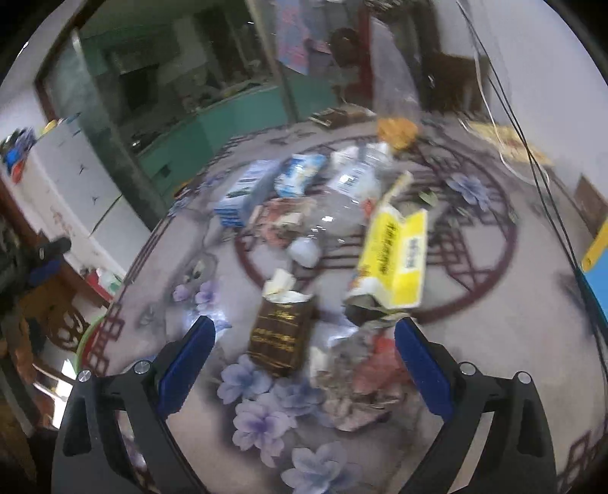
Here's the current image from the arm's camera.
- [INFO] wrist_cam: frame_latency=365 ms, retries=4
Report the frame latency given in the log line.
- The frame latency is 365 ms.
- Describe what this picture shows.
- A gripper with two blue-padded fingers is held over a floral-patterned table scattered with packets, wrappers, a box and a bottle, with a room in the background.
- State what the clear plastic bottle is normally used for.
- It is normally used for holding liquids such as drinks.
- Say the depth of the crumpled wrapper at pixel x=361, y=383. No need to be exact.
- approx. 121 mm
